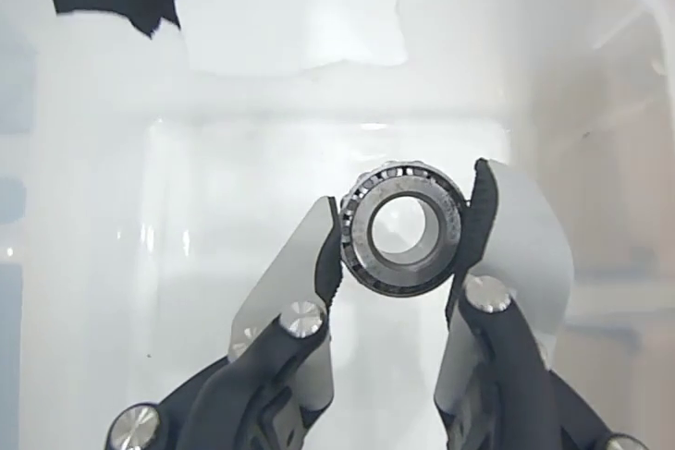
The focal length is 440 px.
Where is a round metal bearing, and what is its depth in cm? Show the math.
Pixel: (416, 269)
Edge pixels: (403, 163), (403, 296)
Size in the image = 296 - 163 = 133 px
True size ≈ 3.6 cm
Depth = focal length · true size / size in the image = 440 · 3.6 / 133 = 11.9 cm
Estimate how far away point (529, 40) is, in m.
0.152
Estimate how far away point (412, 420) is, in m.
0.188
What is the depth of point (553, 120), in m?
0.182
